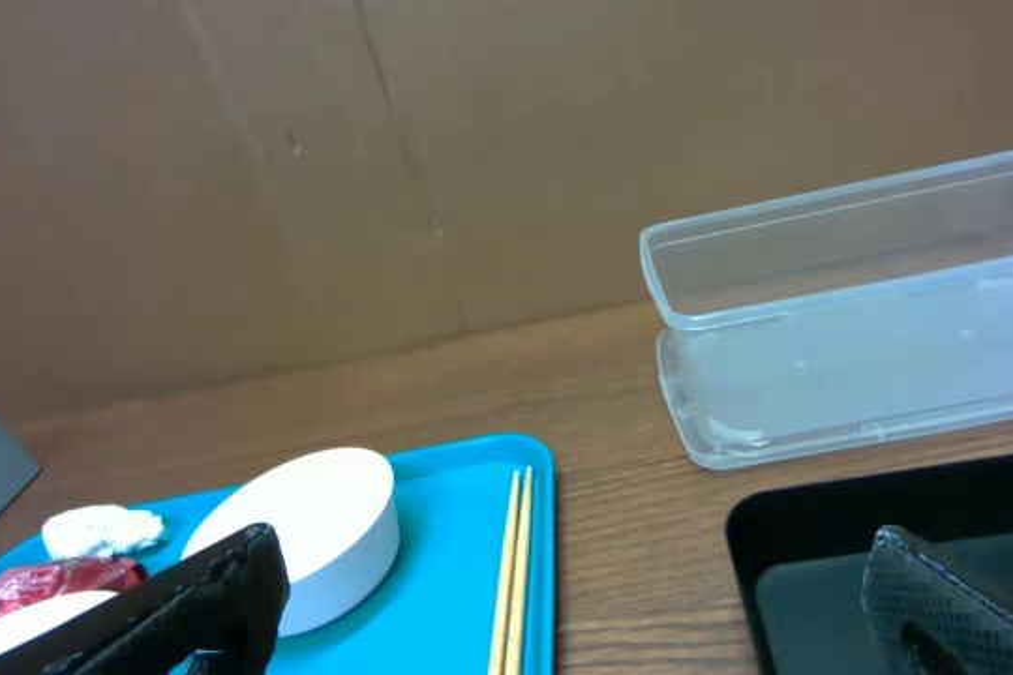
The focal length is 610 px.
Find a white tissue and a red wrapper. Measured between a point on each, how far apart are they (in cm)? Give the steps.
White tissue: pixel (104, 531), depth ≈ 41.8 cm
Red wrapper: pixel (25, 584), depth ≈ 38.2 cm
Offset across the image ≈ 2.9 cm
Depth offset = 41.8 - 38.2 = 3.6 cm
Straight-line distance = sqrt(offset across the image^2 + depth offset^2) = sqrt(2.9^2 + 3.6^2) = 4.6 cm
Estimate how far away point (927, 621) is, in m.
0.079
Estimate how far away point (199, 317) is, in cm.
65.0
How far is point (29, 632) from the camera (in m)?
0.354
